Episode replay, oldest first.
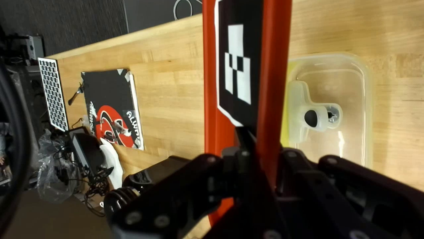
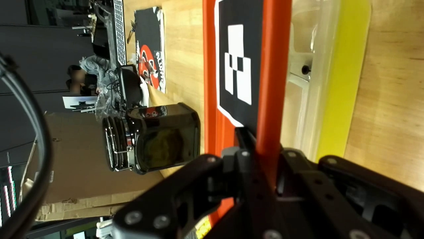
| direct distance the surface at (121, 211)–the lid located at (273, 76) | 8 centimetres |
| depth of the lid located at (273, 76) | 11 centimetres |
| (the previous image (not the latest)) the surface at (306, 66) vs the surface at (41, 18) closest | the surface at (306, 66) |
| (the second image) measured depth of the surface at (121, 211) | 9 centimetres |
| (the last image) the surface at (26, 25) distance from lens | 413 centimetres |
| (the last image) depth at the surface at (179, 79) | 56 centimetres |
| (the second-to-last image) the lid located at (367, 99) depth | 30 centimetres |
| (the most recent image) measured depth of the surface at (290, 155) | 13 centimetres |
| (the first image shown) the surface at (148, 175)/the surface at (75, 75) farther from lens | the surface at (75, 75) |
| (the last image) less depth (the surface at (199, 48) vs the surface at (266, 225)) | the surface at (266, 225) |
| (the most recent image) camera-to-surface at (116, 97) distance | 111 centimetres |
